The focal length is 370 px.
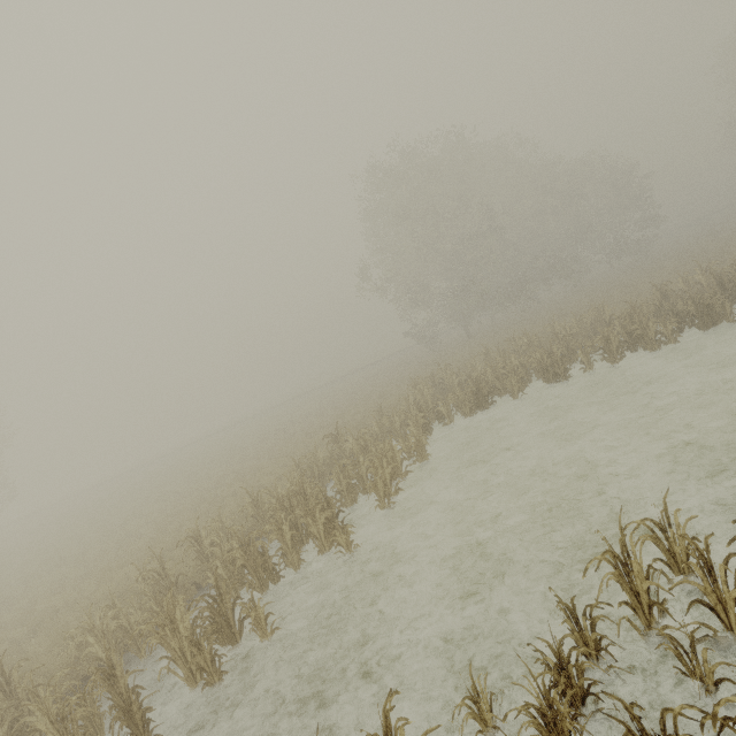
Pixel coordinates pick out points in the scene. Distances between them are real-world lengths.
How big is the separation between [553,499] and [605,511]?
3.95 feet

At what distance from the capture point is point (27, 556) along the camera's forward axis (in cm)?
2231

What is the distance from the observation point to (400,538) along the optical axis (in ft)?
32.0

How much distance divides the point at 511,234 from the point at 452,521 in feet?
109

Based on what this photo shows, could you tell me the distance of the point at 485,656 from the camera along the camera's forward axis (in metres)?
5.84

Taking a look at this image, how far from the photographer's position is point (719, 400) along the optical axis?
32.6 feet

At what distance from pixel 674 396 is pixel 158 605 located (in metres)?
15.0

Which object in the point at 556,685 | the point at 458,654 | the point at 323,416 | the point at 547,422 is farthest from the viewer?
the point at 323,416

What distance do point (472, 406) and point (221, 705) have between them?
12.1 meters

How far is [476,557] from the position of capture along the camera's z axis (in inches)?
317

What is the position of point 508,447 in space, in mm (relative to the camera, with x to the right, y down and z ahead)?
(4746, 2693, 12398)

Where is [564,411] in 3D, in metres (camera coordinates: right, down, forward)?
(7.11, 1.56, 13.34)

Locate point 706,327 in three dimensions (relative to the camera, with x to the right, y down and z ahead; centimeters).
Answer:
(1250, -151, 1358)

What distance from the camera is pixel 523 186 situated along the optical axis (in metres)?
34.8

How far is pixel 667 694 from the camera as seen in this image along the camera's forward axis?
4.46 meters

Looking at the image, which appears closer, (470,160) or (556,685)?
(556,685)

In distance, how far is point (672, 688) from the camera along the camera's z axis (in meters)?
4.49

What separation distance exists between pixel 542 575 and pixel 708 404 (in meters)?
7.34

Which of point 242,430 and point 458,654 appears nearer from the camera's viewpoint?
point 458,654

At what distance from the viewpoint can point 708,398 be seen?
1024cm

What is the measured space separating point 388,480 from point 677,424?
25.9 ft

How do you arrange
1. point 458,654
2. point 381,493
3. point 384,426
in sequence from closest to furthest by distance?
point 458,654 < point 381,493 < point 384,426

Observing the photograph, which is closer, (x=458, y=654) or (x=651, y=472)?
(x=458, y=654)
